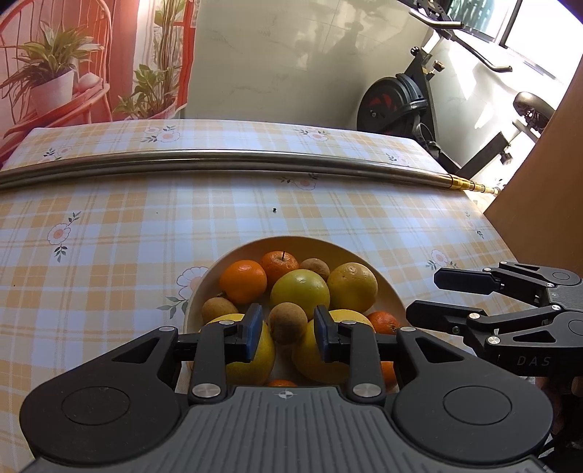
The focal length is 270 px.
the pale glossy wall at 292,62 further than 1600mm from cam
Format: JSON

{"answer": false}

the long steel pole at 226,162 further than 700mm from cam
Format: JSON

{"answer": false}

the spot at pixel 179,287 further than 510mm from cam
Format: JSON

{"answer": false}

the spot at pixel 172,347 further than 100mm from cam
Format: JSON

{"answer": false}

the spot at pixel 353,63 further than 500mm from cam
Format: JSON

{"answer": true}

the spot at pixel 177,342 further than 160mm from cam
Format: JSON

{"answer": false}

